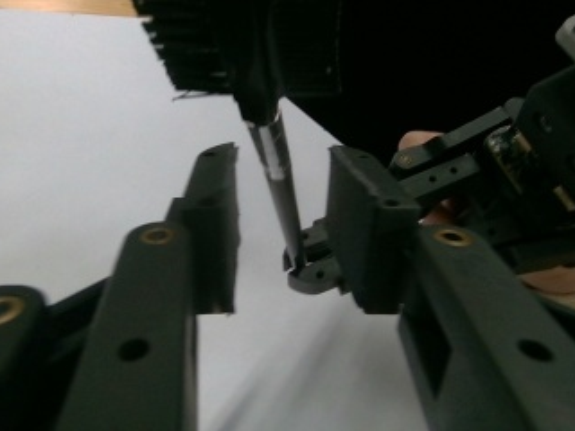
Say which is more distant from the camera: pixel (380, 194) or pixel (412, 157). Pixel (412, 157)
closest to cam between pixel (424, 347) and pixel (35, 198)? Pixel (424, 347)
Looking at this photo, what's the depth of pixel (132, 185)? ~26.8 cm
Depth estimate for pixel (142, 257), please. ~6.8 cm
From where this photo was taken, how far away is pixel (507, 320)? ~5.9 cm
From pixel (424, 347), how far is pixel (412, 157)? ~11.6 cm
